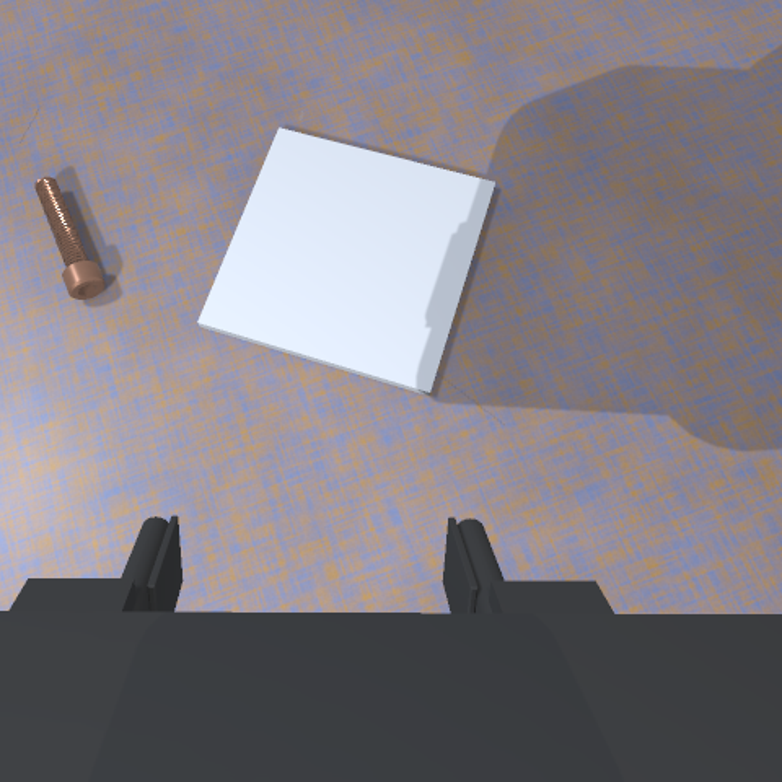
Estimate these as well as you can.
Question: Determine whether the bolt or the tile is closer to the gripper's fingertip.
Answer: the tile

Question: Is the surface at (261,566) right of the gripper or left of it?
Answer: For the surface at (261,566), it's left.

Question: What's the distance between the gripper's fingertips and the surface at (610,256) (inches)?
Answer: I'd put it at 6.5in.

Question: What's the forward offset of the surface at (261,566) from the fingertips along the tool axis (inches)?
Answer: 2.8in ahead.

